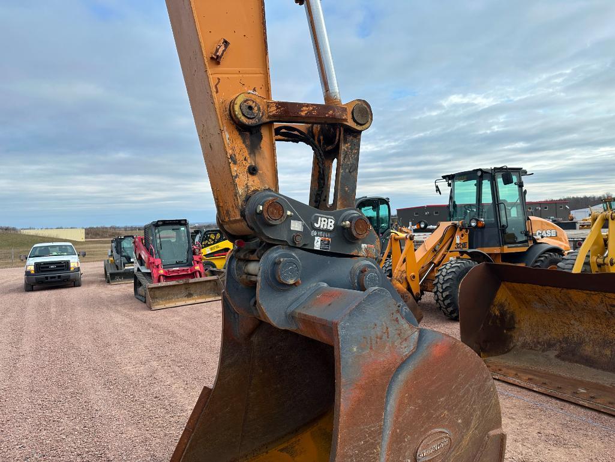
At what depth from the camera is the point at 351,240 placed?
7.89ft

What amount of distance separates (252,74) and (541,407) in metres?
3.93

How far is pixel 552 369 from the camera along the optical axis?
15.3 feet

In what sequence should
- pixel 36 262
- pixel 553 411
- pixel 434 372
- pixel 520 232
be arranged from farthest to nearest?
pixel 36 262, pixel 520 232, pixel 553 411, pixel 434 372

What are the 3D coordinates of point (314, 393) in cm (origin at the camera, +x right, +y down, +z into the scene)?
(5, 114, 314)

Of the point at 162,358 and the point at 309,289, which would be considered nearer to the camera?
the point at 309,289

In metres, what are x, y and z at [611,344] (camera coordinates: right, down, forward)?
(3.01, 1.12, 4.42)

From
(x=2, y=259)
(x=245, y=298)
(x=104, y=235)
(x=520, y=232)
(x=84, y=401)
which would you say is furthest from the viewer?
(x=104, y=235)

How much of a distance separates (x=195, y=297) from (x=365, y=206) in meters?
5.33

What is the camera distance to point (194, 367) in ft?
19.2

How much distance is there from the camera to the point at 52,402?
4859 millimetres

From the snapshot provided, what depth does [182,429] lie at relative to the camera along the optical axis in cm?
402

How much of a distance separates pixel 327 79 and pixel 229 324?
1.61m

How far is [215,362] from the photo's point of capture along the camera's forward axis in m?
6.11

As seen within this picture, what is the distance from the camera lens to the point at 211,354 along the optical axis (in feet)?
21.3

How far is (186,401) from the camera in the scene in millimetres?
4711

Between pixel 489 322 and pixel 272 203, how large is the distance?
12.8 feet

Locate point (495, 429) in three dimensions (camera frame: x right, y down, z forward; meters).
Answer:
(0.92, 0.97, 2.18)

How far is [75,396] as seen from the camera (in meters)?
4.99

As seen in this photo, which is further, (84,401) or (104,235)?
(104,235)

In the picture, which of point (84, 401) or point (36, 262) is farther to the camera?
point (36, 262)

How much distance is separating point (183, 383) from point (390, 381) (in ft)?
13.2

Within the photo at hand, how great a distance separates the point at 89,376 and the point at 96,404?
1127 millimetres
